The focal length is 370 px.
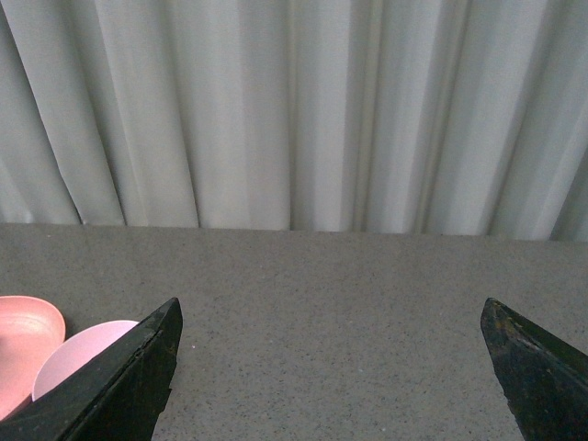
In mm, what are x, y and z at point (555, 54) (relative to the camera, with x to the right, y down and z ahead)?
(395, -258, 548)

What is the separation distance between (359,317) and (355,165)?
0.904 feet

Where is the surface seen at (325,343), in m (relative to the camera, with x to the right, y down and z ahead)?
(0.039, 0.147, 0.454)

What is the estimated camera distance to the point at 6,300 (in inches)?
19.08

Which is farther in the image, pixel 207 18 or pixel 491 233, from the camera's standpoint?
pixel 491 233

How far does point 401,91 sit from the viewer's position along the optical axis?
0.578 m

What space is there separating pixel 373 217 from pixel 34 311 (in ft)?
1.850

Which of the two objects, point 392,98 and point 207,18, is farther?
point 392,98

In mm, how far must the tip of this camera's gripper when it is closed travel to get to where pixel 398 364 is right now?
371

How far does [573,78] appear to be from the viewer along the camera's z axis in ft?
1.779

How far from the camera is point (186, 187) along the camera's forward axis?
2.141 feet

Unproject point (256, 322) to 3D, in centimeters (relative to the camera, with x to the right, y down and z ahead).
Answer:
(-5.0, 13.0, 48.4)

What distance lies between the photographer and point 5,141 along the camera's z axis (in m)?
0.616

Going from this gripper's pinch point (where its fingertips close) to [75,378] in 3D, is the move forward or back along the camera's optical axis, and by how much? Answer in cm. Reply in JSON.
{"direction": "back", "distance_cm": 3.1}

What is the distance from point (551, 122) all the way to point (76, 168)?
786 millimetres

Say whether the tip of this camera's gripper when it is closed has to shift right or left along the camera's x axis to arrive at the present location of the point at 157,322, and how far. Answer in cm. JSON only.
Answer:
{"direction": "left", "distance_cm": 4.0}

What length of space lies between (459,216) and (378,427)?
45.2 centimetres

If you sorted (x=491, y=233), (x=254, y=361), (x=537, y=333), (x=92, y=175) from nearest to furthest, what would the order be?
(x=537, y=333)
(x=254, y=361)
(x=92, y=175)
(x=491, y=233)

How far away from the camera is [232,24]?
0.506m

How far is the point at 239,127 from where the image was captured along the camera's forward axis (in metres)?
0.589

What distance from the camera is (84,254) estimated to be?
2.051 feet

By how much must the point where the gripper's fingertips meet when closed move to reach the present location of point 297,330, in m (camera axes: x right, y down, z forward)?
(-0.004, 0.113, 0.371)

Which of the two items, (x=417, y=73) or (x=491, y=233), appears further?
(x=491, y=233)

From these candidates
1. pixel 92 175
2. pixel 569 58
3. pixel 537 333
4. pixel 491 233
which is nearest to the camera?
pixel 537 333

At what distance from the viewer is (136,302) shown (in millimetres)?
521

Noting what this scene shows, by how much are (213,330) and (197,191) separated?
292mm

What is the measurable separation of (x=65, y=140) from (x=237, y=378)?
1.532 ft
